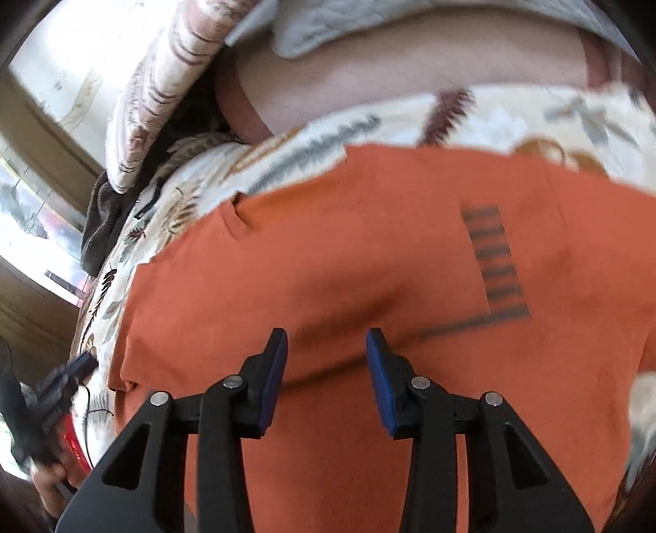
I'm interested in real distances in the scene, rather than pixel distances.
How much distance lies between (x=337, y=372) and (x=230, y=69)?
0.49 metres

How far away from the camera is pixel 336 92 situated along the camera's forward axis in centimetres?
32.4

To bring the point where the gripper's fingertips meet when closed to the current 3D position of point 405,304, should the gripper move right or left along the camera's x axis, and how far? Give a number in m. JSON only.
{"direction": "right", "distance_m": 0.046}

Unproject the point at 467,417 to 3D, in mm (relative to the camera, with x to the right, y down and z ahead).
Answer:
(48, 50, 65)

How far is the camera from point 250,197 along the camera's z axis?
25.8 cm

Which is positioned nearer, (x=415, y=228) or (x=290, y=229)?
(x=415, y=228)

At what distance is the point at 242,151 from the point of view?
40.4 cm

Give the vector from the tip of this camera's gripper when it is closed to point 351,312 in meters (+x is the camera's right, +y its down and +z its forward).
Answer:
(0.015, -0.010, 0.028)

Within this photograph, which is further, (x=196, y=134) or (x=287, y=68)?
(x=196, y=134)

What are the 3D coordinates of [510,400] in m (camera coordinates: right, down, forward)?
(0.094, 0.066, 0.089)

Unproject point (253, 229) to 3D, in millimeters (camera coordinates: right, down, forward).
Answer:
(-71, -40, 238)

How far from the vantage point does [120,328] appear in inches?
9.95

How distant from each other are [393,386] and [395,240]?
108 mm

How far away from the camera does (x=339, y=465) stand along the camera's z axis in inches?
4.34

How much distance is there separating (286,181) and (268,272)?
0.13 m

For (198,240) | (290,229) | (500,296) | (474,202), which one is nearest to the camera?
(500,296)

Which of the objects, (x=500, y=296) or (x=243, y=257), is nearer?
(x=500, y=296)

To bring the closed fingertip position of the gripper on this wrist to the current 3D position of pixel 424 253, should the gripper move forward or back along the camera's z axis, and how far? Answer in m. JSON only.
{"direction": "forward", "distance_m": 0.022}

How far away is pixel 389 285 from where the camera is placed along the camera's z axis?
0.503 feet

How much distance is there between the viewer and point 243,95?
352 mm

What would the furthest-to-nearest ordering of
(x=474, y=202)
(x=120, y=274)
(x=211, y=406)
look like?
1. (x=120, y=274)
2. (x=474, y=202)
3. (x=211, y=406)

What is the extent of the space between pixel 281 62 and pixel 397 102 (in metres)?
0.20

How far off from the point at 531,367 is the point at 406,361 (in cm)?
7.6

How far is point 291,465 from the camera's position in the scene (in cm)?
11.8

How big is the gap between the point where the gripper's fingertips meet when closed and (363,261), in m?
0.06

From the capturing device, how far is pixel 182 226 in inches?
13.35

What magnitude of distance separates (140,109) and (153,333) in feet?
1.11
